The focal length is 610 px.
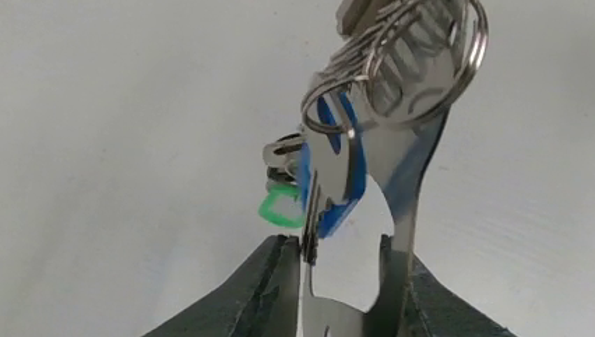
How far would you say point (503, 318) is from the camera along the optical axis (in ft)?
1.136

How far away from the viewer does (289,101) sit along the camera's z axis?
0.384 metres

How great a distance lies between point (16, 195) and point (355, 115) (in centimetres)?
27.7

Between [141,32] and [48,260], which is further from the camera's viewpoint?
[141,32]

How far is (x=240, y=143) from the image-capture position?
0.367 metres

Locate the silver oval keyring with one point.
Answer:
(359,318)

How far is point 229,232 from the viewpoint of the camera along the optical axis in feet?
1.128

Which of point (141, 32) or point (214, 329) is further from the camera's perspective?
point (141, 32)

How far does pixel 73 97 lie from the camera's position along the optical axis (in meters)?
0.364

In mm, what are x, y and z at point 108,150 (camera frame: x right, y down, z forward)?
(-107, -10, 353)

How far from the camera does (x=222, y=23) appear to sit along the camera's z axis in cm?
40.0

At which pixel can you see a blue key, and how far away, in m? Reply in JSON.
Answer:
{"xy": [356, 165], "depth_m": 0.116}

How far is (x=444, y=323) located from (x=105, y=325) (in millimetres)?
263

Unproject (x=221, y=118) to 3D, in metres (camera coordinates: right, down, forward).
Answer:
(-0.045, -0.030, 0.372)

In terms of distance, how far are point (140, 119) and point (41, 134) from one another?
0.178 ft

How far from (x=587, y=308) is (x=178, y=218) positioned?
250mm

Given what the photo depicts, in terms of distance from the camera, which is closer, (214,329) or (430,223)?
(214,329)

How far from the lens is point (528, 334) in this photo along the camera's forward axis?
0.344m

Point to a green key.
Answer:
[281, 204]

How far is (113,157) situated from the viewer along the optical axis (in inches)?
13.87
